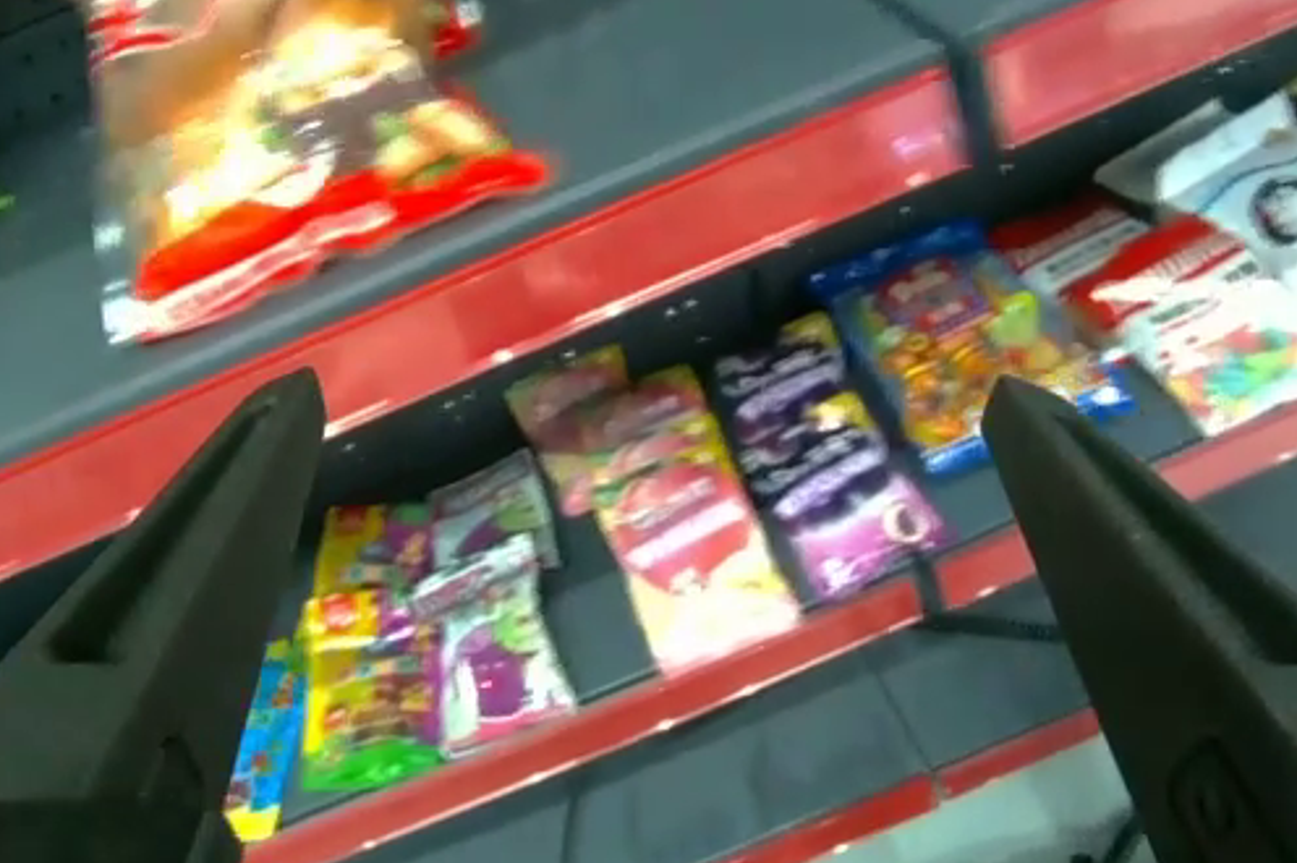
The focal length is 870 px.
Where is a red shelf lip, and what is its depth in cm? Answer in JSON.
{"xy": [877, 147], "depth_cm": 33.0}
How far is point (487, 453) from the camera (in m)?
0.819
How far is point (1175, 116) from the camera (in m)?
0.798
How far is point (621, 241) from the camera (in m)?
0.328
